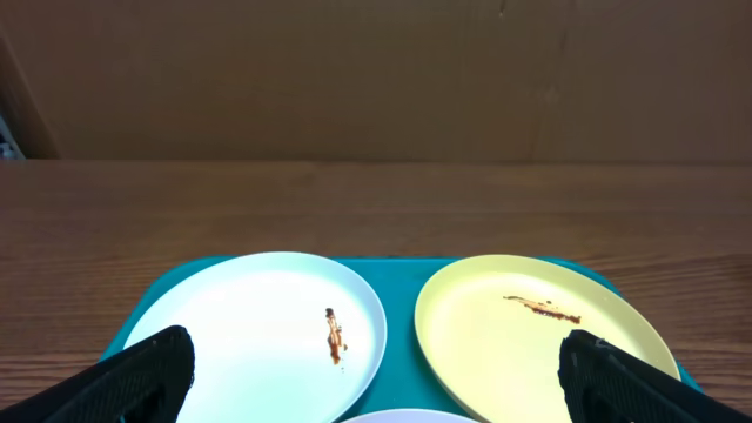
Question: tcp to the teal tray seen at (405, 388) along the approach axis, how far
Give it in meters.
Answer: 0.112 meters

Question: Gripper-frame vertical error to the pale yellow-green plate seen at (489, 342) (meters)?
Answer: down 0.152 meters

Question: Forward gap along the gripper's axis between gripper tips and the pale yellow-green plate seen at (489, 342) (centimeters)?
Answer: 15.4 centimeters

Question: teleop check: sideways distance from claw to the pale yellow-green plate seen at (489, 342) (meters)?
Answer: right 0.089 meters

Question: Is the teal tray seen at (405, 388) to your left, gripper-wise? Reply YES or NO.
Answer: NO

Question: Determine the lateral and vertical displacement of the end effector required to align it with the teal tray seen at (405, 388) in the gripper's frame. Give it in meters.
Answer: right 0.021 meters / down 0.153 meters

